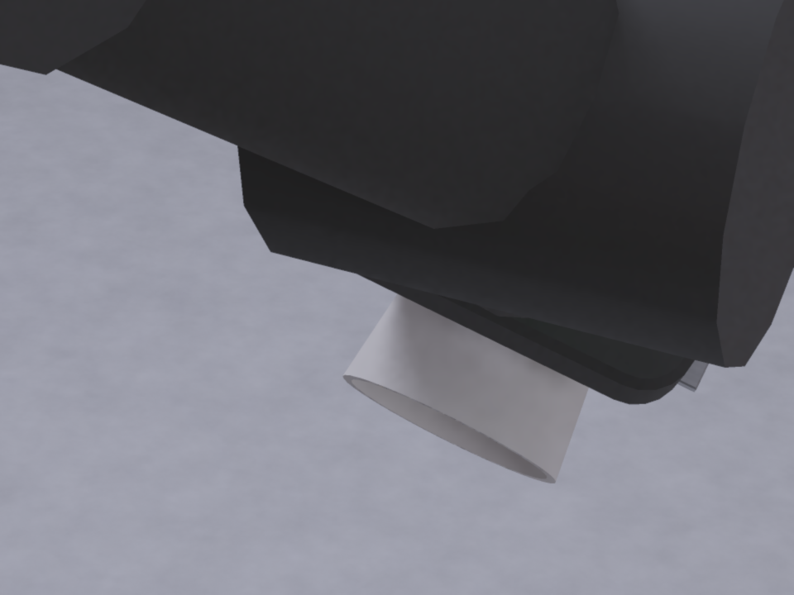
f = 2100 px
What's the depth to pixel (526, 470)? (Unit: centimetres) Answer: 65.9 cm
depth of pixel (432, 401)
(Unit: centimetres) Answer: 60.8 cm
Can you tell me whether pixel (5, 589) or pixel (786, 79) is closer to the camera? Answer: pixel (786, 79)
Which is nearer to the camera, would you say: pixel (735, 259) or pixel (762, 426)? Answer: pixel (735, 259)
